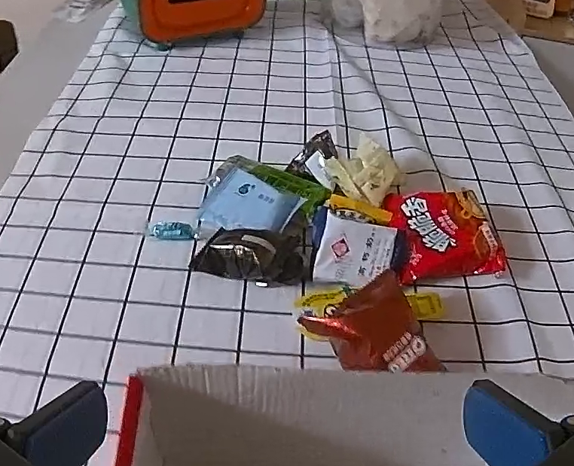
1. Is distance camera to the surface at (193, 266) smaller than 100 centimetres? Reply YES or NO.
YES.
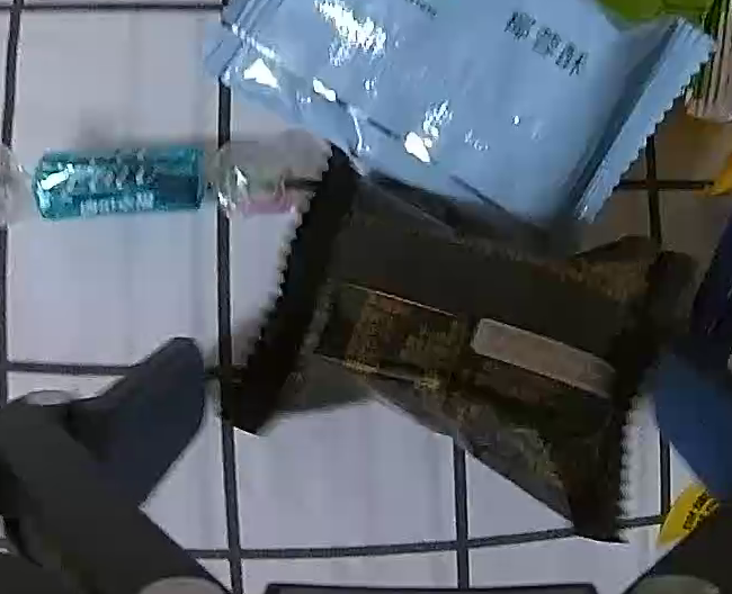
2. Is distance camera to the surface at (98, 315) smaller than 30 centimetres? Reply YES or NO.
YES.
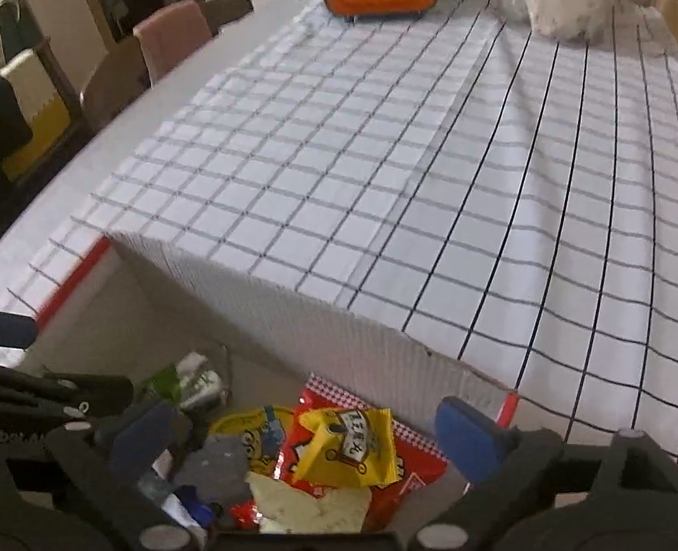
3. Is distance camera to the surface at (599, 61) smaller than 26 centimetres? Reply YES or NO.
NO.
